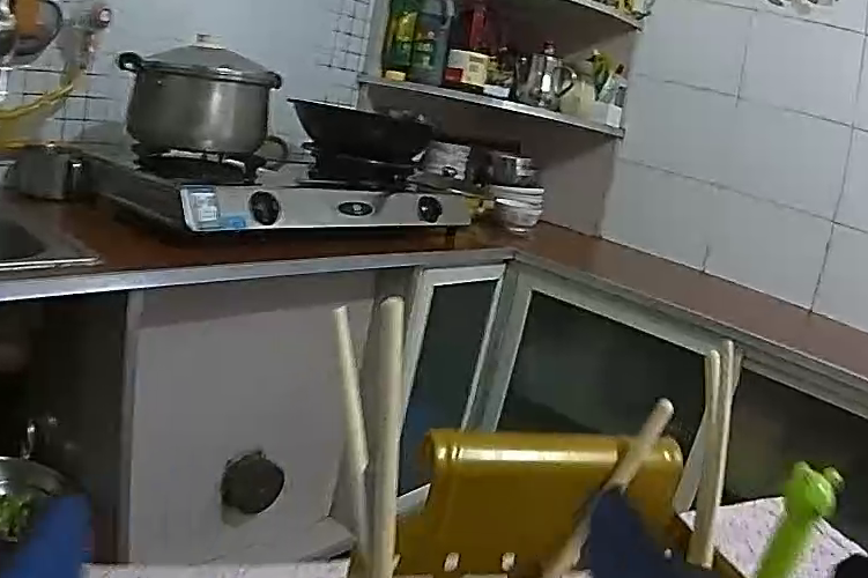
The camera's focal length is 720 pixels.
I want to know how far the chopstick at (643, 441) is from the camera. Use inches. Estimated at 9.4 inches.
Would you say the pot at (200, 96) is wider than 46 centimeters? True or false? False.
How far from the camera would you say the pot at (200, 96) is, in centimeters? 109.9 centimeters or so.
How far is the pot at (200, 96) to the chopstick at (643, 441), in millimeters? My estimate is 997 millimeters.
